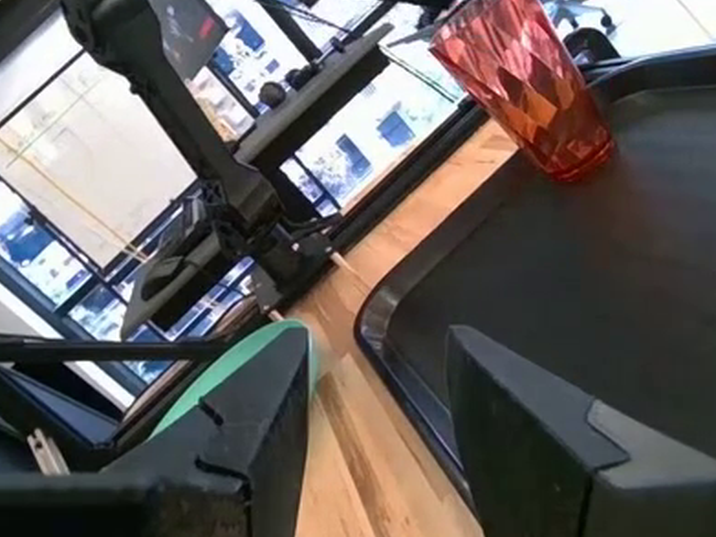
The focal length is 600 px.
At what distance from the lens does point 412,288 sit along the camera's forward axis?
0.565 m

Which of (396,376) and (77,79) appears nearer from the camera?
(396,376)

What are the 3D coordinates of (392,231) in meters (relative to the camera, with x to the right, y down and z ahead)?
(0.041, -0.045, 0.721)

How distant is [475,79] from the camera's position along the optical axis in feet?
1.575

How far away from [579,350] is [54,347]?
0.617 metres

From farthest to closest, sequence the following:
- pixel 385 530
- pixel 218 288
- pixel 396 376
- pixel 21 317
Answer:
pixel 21 317
pixel 218 288
pixel 396 376
pixel 385 530

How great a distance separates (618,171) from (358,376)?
0.881 ft

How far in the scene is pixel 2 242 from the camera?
324.9 cm

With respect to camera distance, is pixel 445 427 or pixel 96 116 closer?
pixel 445 427

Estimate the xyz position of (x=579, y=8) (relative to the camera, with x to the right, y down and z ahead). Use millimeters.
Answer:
(1321, -1556, 3550)

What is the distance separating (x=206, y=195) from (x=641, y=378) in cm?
54.3

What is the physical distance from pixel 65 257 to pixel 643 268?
3483 millimetres

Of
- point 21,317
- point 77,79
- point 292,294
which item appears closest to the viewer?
point 292,294

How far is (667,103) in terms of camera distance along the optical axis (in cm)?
49.4

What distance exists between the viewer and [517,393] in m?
0.079

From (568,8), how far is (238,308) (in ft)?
11.319

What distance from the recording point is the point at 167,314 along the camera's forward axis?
113.6 centimetres

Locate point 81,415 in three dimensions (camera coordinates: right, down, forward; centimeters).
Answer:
(-37.1, 19.6, 78.0)

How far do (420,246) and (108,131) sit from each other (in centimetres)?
296.7

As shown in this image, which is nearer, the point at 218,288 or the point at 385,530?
the point at 385,530

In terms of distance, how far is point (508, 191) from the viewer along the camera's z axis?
0.572m

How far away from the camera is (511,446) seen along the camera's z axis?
0.259 ft

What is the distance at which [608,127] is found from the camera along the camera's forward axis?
503 millimetres
